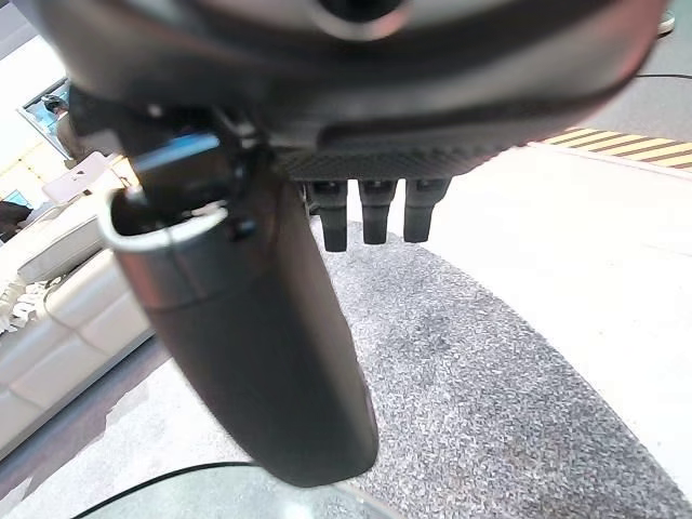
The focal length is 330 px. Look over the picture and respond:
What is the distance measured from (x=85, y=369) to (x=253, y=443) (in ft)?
3.261

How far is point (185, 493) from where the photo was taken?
0.117 m

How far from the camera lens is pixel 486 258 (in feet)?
1.821

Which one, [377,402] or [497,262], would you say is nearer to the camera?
[377,402]

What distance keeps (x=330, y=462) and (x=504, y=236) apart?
0.582 metres

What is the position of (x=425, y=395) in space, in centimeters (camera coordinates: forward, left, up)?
(43.1, -10.9, -16.9)

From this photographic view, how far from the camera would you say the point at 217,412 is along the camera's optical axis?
72mm

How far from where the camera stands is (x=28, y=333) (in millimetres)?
748

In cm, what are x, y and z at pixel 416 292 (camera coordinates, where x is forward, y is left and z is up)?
(57.7, -13.0, -4.4)

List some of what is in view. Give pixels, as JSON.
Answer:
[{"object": "pale sofa", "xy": [54, 292]}]

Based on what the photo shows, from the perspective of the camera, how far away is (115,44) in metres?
0.044

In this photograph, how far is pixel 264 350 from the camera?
2.56 inches

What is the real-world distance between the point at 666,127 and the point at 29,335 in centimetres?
139.5

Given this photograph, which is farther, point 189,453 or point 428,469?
point 189,453

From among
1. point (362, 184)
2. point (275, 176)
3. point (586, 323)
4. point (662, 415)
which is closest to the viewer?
point (275, 176)

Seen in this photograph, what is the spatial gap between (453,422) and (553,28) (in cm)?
41.9

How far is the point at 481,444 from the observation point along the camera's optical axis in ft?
1.172

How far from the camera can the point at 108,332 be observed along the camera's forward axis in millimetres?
815
